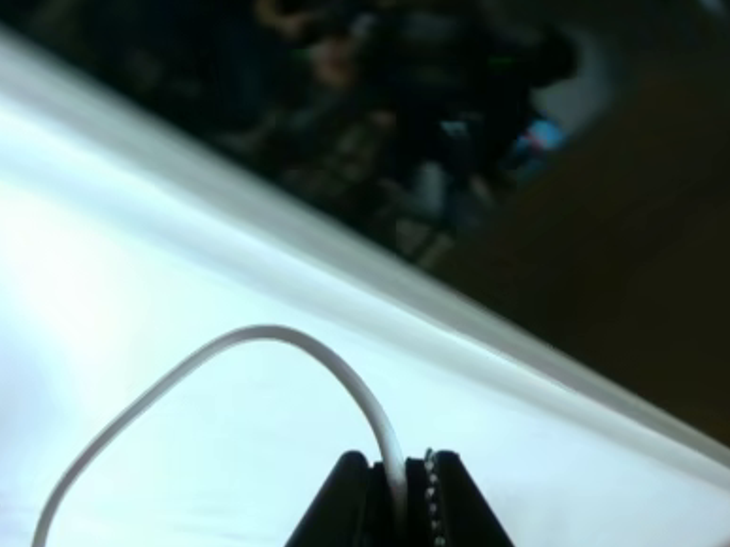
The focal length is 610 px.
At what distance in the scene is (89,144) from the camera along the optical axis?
26.2 centimetres

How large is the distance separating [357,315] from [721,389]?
2.702ft

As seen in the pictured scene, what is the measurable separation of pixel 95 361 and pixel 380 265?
16.6 cm

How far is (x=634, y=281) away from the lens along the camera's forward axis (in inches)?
43.62

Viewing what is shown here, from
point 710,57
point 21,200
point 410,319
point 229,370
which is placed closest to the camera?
point 21,200

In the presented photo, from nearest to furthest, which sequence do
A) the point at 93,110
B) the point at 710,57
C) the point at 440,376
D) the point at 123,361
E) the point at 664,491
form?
1. the point at 93,110
2. the point at 123,361
3. the point at 440,376
4. the point at 664,491
5. the point at 710,57

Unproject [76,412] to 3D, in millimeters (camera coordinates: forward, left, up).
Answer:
(334, 153, -74)

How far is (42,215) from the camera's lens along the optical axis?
10.11 inches

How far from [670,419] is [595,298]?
56.1cm

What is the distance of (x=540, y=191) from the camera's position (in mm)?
1362

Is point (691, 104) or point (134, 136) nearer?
point (134, 136)

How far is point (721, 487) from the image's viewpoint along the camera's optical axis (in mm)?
708

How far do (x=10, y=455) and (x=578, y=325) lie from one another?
3.350ft

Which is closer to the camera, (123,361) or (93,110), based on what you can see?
(93,110)

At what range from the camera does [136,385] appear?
1.094ft

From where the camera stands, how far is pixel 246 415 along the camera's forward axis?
376mm

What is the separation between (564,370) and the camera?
503 mm

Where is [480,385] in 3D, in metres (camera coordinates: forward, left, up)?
(0.433, -0.082, -0.080)

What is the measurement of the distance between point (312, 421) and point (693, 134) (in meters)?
1.052

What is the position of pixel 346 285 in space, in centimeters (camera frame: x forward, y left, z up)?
(35.0, 1.0, -0.7)

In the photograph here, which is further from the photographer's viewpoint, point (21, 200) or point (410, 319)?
point (410, 319)

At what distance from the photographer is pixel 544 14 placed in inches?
84.31

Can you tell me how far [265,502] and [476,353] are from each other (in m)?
0.186
